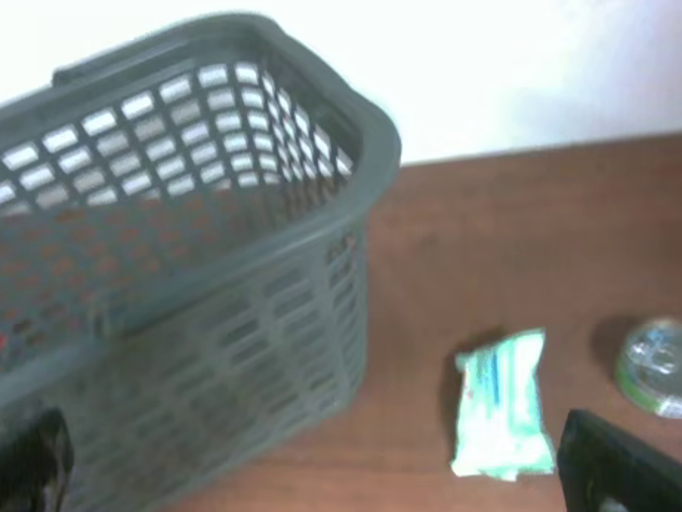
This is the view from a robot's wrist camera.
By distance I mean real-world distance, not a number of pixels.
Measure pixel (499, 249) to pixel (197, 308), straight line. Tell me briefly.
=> Approximately 405 millimeters.
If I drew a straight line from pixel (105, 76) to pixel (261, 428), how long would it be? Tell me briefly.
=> ~325 millimeters
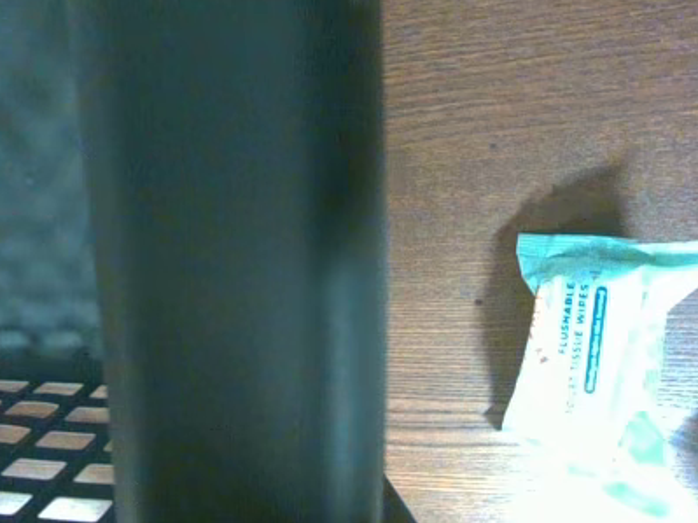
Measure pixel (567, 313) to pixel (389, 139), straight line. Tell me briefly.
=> Approximately 122 millimeters.
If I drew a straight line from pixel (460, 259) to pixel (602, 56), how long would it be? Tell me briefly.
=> ~115 millimeters
